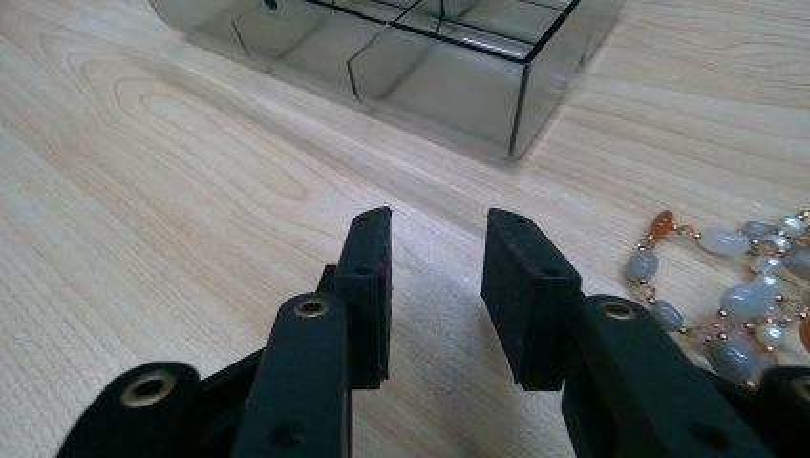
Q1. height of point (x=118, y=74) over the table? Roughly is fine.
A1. Roughly 0cm

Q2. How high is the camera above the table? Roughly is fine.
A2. Roughly 11cm

